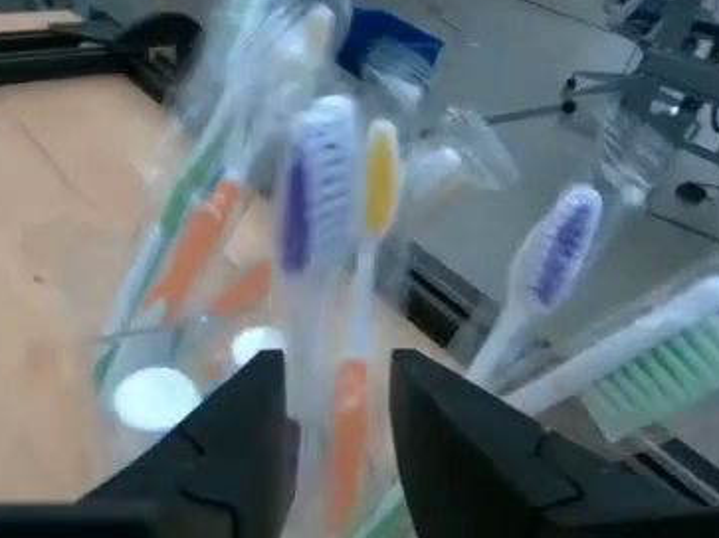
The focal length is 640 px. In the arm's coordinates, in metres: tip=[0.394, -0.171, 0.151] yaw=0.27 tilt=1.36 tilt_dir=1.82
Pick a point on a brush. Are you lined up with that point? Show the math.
Brush: pixel (692, 347)
Going straight down, the gripper lands: below the picture
Offset right in the picture ≈ 0.089 m
Offset up in the picture ≈ 0.032 m
Picture right, in the arm's axes = (cos(yaw), sin(yaw)) = (cos(0.27), sin(0.27)) = (0.964, 0.267)
Picture up, in the arm's axes = (-sin(yaw), cos(yaw)) = (-0.267, 0.964)
Move = offset right × picture right + offset up × picture up = 0.089 × (0.964, 0.267) + 0.032 × (-0.267, 0.964) = (0.077, 0.055) m
New position = tip + move = (0.394, -0.171) + (0.077, 0.055) = (0.471, -0.116) m
Length of the move = √(0.077² + 0.055²) = 0.095 m
Lined up (within 0.02 m)? 0.095 ≥ 0.02, so no
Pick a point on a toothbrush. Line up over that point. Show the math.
Toothbrush: pixel (551, 254)
Going straight down, the gripper lands: below the picture
Offset right in the picture ≈ 0.052 m
Offset up in the picture ≈ 0.042 m
Picture right, in the arm's axes = (cos(yaw), sin(yaw)) = (cos(0.27), sin(0.27)) = (0.964, 0.267)
Picture up, in the arm's axes = (-sin(yaw), cos(yaw)) = (-0.267, 0.964)
Move = offset right × picture right + offset up × picture up = 0.052 × (0.964, 0.267) + 0.042 × (-0.267, 0.964) = (0.039, 0.054) m
New position = tip + move = (0.394, -0.171) + (0.039, 0.054) = (0.433, -0.117) m
Length of the move = √(0.039² + 0.054²) = 0.067 m
Lined up already (within 0.02 m)? 0.067 ≥ 0.02, so no
